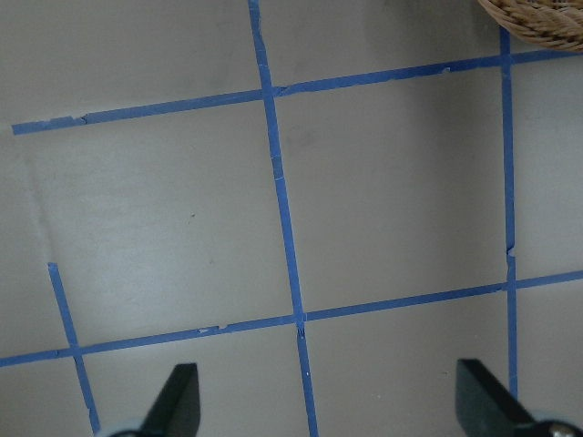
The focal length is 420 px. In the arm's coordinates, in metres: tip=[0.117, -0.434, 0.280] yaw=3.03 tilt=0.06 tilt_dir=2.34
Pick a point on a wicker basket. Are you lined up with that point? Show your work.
Wicker basket: at (547, 23)
Going straight down, the gripper lands at: (293, 234)
Offset right in the image ≈ 0.216 m
Offset up in the image ≈ 0.187 m
Image right, in the arm's axes = (cos(yaw), sin(yaw)) = (cos(3.03), sin(3.03)) = (-0.994, 0.111)
Image up, in the arm's axes = (-sin(yaw), cos(yaw)) = (-0.111, -0.994)
Move = offset right × image right + offset up × image up = 0.216 × (-0.994, 0.111) + 0.187 × (-0.111, -0.994) = (-0.235, -0.162) m
Goal = tip + move = (0.117, -0.434) + (-0.235, -0.162) = (-0.118, -0.596) m
Length of the move = √((-0.235)² + (-0.162)²) = 0.285 m
Lined up (within 0.02 m)? 0.285 ≥ 0.02, so no
